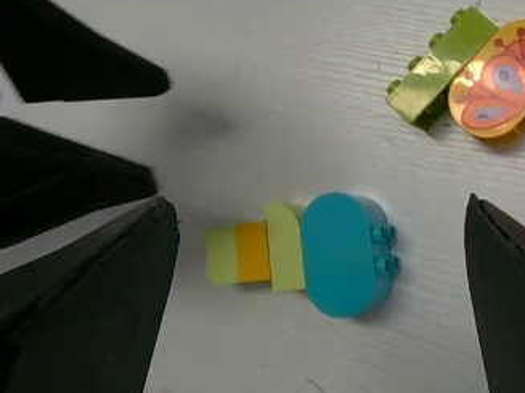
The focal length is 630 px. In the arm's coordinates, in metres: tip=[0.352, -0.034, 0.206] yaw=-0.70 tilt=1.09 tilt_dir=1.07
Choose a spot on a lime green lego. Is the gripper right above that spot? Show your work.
Lime green lego: pixel (416, 97)
Going straight down, the gripper lands at: (469, 230)
Gap right in the image ≈ -0.019 m
Gap up in the image ≈ 0.065 m
Image right, in the arm's axes = (cos(yaw), sin(yaw)) = (cos(-0.70), sin(-0.70)) = (0.765, -0.644)
Image up, in the arm's axes = (-sin(yaw), cos(yaw)) = (0.644, 0.765)
Move = gap right * image right + gap up * image up = -0.019 * (0.765, -0.644) + 0.065 * (0.644, 0.765) = (0.027, 0.062) m
Target = tip + move = (0.352, -0.034) + (0.027, 0.062) = (0.379, 0.028) m
Distance to move = sqrt(0.027^2 + 0.062^2) = 0.068 m
Lined up (within 0.02 m)? 0.068 >= 0.02, so no
